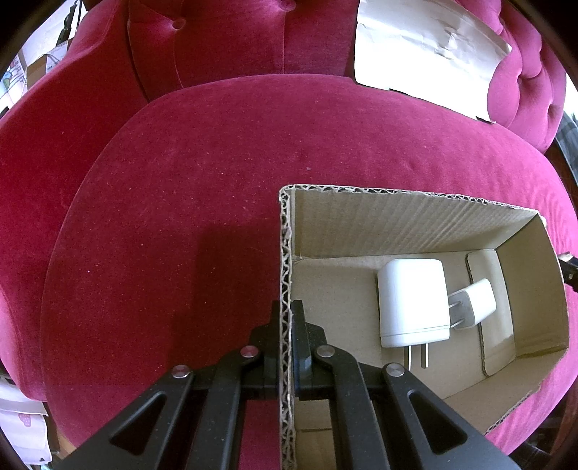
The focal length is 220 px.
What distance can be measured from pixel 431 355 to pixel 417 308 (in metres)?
0.047

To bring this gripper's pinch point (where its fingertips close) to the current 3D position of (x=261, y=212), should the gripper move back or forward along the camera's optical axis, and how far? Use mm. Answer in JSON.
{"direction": "forward", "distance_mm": 30}

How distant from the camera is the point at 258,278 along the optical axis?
14.0 cm

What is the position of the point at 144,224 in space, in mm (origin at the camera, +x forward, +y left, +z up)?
(161, 120, 21)

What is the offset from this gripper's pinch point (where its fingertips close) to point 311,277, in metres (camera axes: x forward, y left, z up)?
(0.008, -0.016, 0.018)

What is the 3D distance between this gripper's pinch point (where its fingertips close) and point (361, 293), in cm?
4.8

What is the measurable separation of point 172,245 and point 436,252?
199 mm

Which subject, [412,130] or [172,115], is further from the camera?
[172,115]

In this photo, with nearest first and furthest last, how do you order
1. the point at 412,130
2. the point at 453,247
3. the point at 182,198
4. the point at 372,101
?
the point at 453,247, the point at 182,198, the point at 412,130, the point at 372,101

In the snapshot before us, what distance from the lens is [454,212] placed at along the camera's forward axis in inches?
3.87

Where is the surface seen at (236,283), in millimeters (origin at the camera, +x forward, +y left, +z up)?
(140, 32, -21)

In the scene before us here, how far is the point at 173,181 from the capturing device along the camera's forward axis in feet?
0.585

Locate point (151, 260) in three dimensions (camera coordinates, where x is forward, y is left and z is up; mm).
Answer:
(147, 102, -8)

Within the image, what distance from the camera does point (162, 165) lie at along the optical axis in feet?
0.619

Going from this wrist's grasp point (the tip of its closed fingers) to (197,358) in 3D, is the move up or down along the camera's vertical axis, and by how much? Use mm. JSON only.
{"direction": "down", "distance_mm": 33}

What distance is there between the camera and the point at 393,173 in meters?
0.175

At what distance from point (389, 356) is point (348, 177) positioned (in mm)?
139

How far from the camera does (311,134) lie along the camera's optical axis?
0.197 meters

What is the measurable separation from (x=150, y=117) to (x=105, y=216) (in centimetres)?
17.7

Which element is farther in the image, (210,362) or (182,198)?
(182,198)

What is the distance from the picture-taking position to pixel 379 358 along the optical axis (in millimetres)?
116

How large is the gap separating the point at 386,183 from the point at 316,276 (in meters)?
0.104

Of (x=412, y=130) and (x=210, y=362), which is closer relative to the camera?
(x=210, y=362)

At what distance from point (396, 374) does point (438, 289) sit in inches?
2.77

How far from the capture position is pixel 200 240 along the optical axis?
15.3 cm

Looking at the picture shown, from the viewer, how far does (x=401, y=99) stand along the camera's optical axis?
23.3 cm

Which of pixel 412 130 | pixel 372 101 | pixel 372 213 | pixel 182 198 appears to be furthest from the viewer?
pixel 372 101
